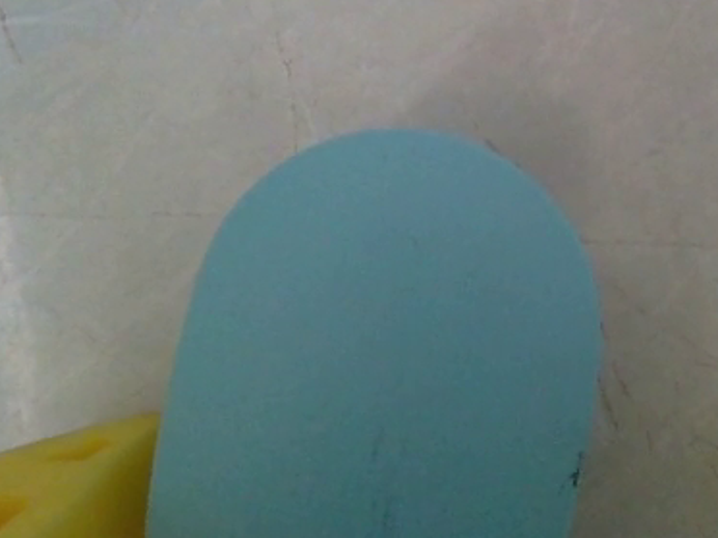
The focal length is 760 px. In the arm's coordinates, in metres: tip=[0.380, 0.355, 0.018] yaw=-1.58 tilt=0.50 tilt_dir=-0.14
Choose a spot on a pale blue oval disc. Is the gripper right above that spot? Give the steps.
Pale blue oval disc: at (375, 430)
Going straight down, the gripper lands at: (487, 448)
Offset right in the image: about -0.012 m
Offset up in the image: about 0.010 m
Image right, in the arm's axes = (cos(yaw), sin(yaw)) = (cos(-1.58), sin(-1.58)) = (-0.009, -1.000)
Image up, in the arm's axes = (-sin(yaw), cos(yaw)) = (1.000, -0.009)
Move = offset right * image right + offset up * image up = -0.012 * (-0.009, -1.000) + 0.010 * (1.000, -0.009) = (0.010, 0.012) m
Goal = tip + move = (0.380, 0.355) + (0.010, 0.012) = (0.390, 0.367) m
Length of the move = sqrt(0.010^2 + 0.012^2) = 0.016 m
Lined up (within 0.02 m)? 0.016 < 0.02, so yes
